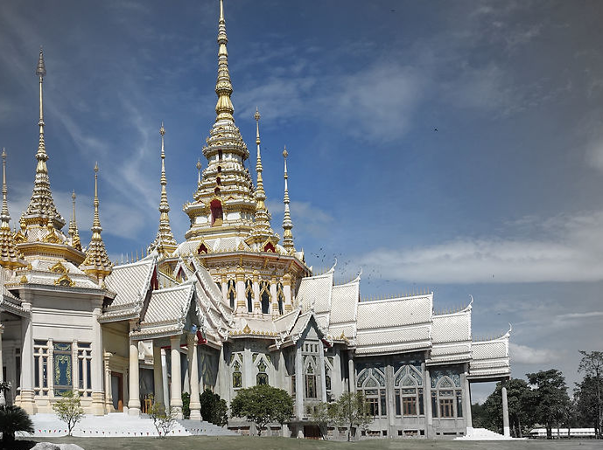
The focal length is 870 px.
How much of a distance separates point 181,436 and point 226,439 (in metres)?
1.94

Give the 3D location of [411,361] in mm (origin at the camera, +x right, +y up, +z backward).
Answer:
(7349, -9123, -58969)

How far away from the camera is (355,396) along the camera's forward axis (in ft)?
169

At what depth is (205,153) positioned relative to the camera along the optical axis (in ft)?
236

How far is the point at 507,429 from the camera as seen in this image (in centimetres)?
5939

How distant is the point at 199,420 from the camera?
43.4 metres

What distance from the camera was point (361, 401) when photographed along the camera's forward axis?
51.5 meters

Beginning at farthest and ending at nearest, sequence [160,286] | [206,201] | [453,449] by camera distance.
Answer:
1. [206,201]
2. [160,286]
3. [453,449]

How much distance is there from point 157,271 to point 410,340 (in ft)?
64.7

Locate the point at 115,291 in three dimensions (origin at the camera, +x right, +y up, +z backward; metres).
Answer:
(-9.26, -3.32, -43.31)

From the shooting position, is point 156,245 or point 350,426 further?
point 156,245

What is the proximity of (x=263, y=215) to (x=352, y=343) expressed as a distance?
12.9m

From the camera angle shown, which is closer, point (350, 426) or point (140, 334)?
point (140, 334)

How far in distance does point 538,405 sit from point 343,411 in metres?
32.7

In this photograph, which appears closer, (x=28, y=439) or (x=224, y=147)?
(x=28, y=439)

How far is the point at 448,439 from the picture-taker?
49186 mm

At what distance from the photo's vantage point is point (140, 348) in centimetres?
4753

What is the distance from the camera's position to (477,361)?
204 feet

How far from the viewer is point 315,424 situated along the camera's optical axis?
52.2m

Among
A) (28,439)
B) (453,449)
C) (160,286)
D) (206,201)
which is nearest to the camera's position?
(28,439)

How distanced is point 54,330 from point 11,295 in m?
2.59

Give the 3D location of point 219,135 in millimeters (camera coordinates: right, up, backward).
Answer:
(-6739, 7378, -71239)

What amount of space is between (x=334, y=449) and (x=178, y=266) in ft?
73.7
